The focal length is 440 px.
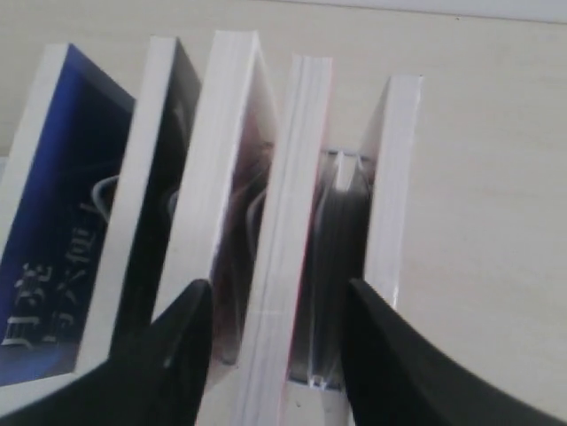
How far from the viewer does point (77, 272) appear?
21.1 centimetres

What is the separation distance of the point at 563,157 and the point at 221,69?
0.307 meters

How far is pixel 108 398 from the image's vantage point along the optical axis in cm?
6.5

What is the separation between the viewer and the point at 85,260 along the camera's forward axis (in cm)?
21.5

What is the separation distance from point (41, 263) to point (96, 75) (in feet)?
0.290

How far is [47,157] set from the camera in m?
0.185

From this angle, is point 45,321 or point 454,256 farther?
point 454,256

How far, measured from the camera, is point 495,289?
33.6cm

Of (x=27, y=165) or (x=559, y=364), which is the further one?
(x=559, y=364)

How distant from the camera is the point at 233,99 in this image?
17.3 centimetres

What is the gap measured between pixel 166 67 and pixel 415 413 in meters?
0.158

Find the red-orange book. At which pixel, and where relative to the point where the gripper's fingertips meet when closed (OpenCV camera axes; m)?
(297, 222), offset (0.006, -0.022, 0.037)

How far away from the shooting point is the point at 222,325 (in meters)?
0.183

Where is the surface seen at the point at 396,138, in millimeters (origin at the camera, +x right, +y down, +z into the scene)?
(42, -20, 160)

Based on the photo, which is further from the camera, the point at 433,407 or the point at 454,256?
the point at 454,256

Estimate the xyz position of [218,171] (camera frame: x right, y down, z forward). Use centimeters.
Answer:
(-2.4, -0.9, 16.6)

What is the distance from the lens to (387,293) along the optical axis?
0.482 feet

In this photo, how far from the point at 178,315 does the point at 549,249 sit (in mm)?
334
